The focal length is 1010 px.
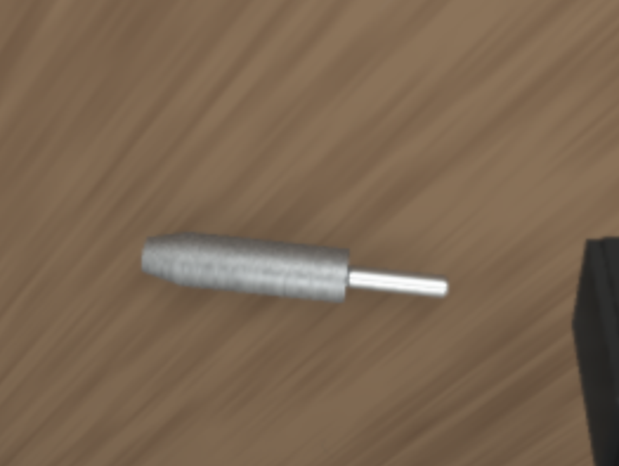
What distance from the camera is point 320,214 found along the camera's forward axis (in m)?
0.178

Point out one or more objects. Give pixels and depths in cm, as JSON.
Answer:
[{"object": "plug", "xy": [275, 268], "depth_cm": 17.6}]

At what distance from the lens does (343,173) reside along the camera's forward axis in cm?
17.1

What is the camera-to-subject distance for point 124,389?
0.216m

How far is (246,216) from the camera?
18.0 cm

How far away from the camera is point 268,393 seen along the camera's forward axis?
0.212 metres

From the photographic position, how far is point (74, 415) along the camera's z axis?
0.224 m
